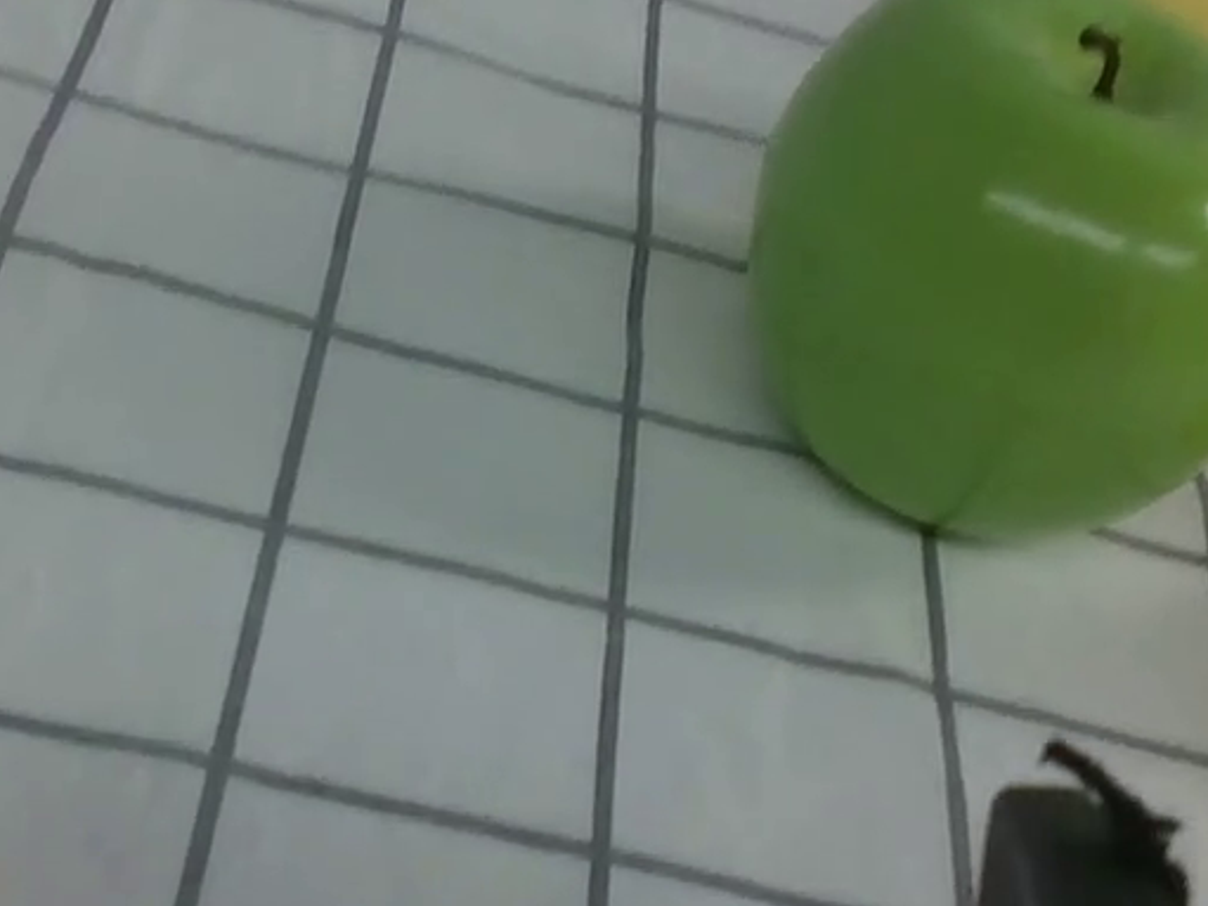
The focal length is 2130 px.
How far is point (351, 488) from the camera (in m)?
0.292
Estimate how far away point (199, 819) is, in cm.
24.8
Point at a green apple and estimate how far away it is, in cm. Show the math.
Location: (1041, 178)
Edge pixels: (878, 503), (1169, 16)
Span in pixels = sqrt((1169 - 878)^2 + (503 - 16)^2) = 567 px
Physical span: about 7.9 cm
Distance from the camera = focal length * physical span / span in pixels = 2130 * 7.9 / 567 = 29.7 cm
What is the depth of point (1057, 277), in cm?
27.5
